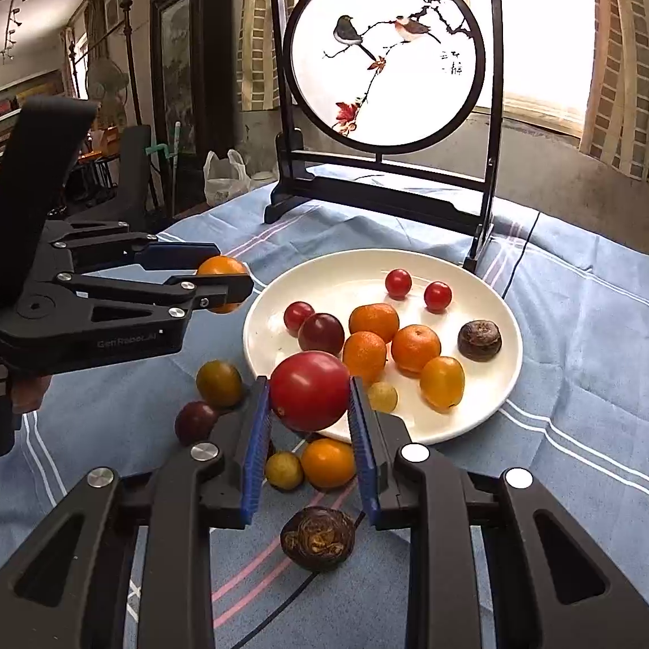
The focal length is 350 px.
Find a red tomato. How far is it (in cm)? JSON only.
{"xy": [309, 387], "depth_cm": 11.0}
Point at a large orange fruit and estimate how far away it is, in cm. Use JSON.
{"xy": [416, 343], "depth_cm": 27.5}
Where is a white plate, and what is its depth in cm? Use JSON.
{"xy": [338, 282], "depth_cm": 39.6}
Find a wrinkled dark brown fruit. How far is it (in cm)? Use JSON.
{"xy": [319, 537], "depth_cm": 17.0}
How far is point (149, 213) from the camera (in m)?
1.957
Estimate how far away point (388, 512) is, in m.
0.064
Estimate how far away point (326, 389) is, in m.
0.111
